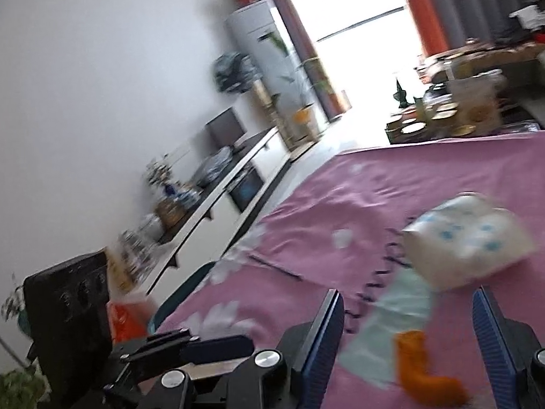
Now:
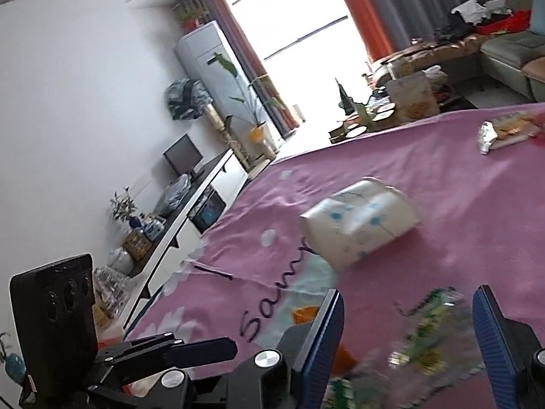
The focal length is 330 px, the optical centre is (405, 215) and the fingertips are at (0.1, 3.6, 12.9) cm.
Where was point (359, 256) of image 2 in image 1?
[469, 281]
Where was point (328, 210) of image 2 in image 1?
[436, 226]
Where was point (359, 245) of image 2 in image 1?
[473, 270]
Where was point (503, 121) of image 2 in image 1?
out of view
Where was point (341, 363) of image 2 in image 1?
[453, 395]
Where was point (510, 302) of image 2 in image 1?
out of view
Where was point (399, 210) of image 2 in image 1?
[515, 237]
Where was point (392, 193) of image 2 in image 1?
[503, 216]
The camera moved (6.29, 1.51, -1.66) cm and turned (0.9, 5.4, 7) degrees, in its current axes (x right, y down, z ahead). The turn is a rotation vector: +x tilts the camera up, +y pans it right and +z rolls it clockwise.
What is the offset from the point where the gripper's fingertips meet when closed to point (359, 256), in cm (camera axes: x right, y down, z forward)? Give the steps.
Same point in image 1: (469, 281)
Lens distortion: small
With the camera's turn undone = (469, 281) rotated by (-0.9, -5.4, -7) degrees = (445, 279)
Shift in x = 445 - 359 = 86 px
Pixels from centre = 445 - 405 = 40 px
Depth = (focal length · move right - pixels from centre · move ahead) / shift = (330 · 6.29 - 40 · (-1.66)) / 86 = (2075.7 - (-66.4)) / 86 = 2142.1 / 86 = 24.9 cm
Right of the camera = (x - centre x) · depth / focal length = (359 - 405) · 24.9 / 330 = -3.5 cm
Down from the camera = (y - centre y) · depth / focal length = (256 - 215) · 24.9 / 330 = 3.1 cm
From the fingertips = (right, down, depth) - fingertips = (-3.5, 3.1, 24.9) - (0.1, 3.6, 12.9) = (-3.6, -0.5, 12.0) cm
Between the fingers? no
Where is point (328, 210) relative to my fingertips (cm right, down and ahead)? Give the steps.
Same point in image 1: (436, 226)
Lens distortion: small
With the camera's turn undone = (436, 226) rotated by (-0.9, -5.4, -7) degrees = (406, 229)
Shift in x = 406 - 328 = 78 px
Pixels from centre = 406 - 405 = 1 px
Depth = (focal length · move right - pixels from centre · move ahead) / shift = (330 · 6.29 - 1 · (-1.66)) / 78 = (2075.7 - (-1.66)) / 78 = 2077.36 / 78 = 26.6 cm
Right of the camera ≈ -6.4 cm
Down from the camera ≈ -0.5 cm
From the fingertips = (right, down, depth) - fingertips = (-6.4, -0.5, 26.6) - (0.1, 3.6, 12.9) = (-6.5, -4.1, 13.7) cm
Between the fingers? no
